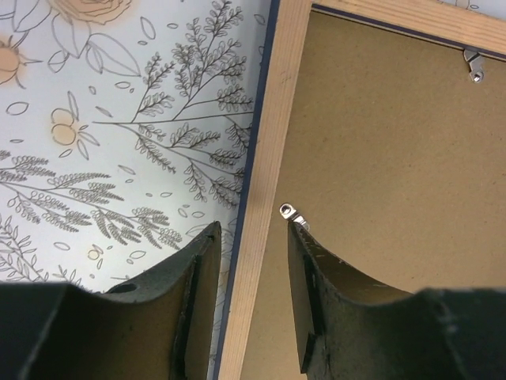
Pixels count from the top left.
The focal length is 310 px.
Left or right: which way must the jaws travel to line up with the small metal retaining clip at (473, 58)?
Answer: right
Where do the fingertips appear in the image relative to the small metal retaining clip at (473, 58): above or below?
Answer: below
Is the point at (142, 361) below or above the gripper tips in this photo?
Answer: below
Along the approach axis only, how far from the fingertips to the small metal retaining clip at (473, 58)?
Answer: 85 millimeters
